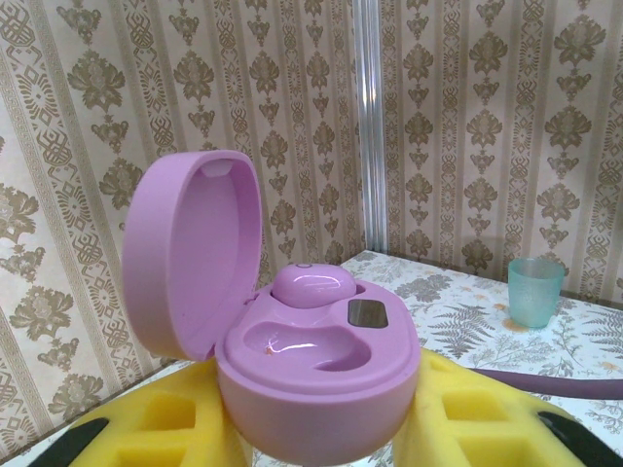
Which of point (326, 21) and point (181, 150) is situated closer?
point (181, 150)

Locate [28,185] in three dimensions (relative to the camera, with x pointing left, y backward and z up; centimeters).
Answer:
(34.5, -45.3, 5.9)

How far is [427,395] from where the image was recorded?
0.215 ft

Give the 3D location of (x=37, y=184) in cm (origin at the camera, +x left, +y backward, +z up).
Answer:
(33.9, -45.9, 6.1)

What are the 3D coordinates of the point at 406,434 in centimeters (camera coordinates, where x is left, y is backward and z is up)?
(-1.7, -6.9, -3.7)

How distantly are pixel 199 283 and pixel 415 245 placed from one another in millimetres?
901

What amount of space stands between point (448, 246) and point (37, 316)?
778 millimetres

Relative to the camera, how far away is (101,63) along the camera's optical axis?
19.22 inches

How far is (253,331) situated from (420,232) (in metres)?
0.88

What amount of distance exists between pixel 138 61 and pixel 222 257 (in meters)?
0.54

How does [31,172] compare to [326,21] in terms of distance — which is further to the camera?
[326,21]

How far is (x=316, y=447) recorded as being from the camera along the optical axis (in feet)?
0.20

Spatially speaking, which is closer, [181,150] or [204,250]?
[204,250]

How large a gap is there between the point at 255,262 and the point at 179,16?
0.58m

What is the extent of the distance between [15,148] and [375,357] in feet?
1.75

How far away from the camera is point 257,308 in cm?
8.5

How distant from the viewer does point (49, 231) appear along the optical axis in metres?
0.47

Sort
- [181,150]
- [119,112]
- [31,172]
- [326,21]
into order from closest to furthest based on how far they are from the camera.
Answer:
[31,172], [119,112], [181,150], [326,21]

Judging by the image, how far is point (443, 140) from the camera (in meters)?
0.81

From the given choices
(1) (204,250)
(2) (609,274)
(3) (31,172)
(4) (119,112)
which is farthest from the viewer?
(2) (609,274)

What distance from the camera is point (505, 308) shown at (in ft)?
2.18

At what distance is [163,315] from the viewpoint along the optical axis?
2.25 inches

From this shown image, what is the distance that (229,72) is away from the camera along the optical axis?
0.62m
